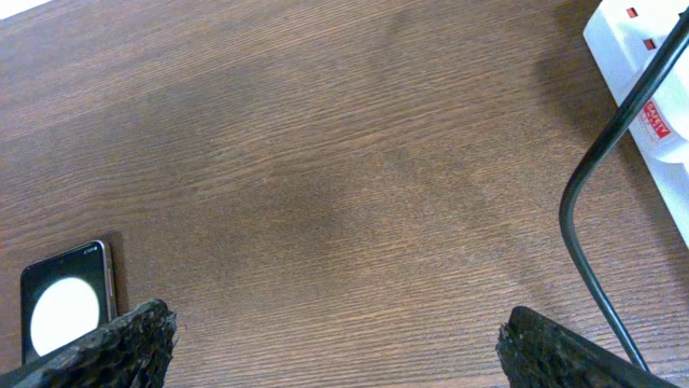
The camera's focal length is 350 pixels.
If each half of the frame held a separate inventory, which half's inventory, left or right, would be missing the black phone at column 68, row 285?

right

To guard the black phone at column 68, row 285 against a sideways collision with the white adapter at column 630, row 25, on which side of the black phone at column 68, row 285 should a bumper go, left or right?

right

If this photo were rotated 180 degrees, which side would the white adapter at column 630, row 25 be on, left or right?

left

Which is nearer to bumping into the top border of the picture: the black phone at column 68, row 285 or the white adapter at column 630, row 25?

the white adapter

